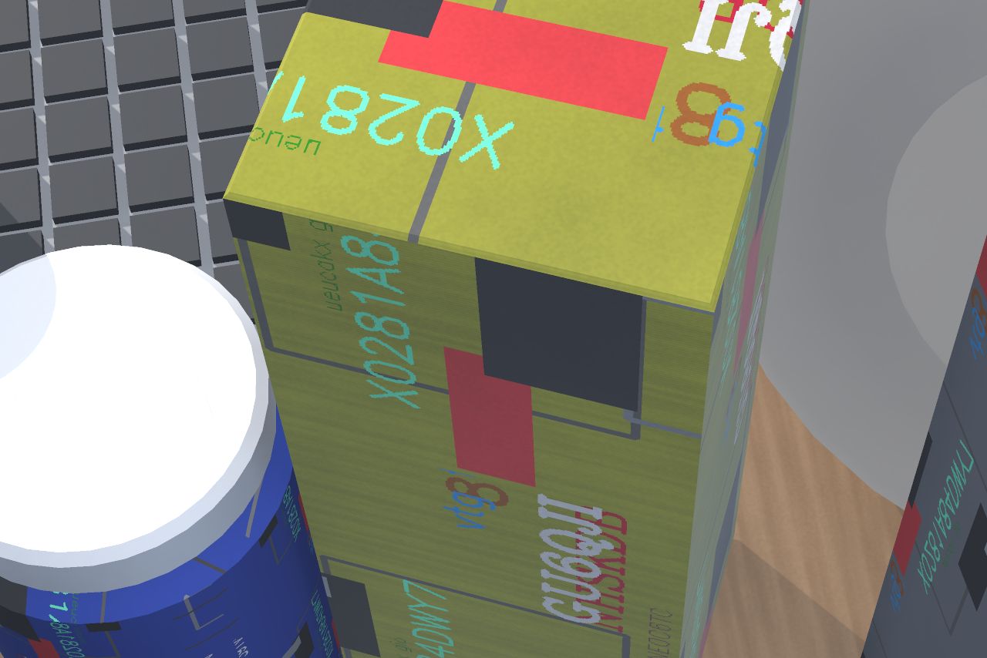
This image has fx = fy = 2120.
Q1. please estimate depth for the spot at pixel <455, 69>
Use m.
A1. 0.307

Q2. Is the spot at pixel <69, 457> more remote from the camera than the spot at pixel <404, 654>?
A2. No.

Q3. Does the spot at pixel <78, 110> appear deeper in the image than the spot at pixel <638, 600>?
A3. Yes.

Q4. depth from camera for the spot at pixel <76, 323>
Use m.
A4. 0.387

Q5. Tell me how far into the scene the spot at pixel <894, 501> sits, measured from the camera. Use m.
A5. 0.473

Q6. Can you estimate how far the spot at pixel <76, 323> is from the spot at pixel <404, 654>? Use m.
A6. 0.101

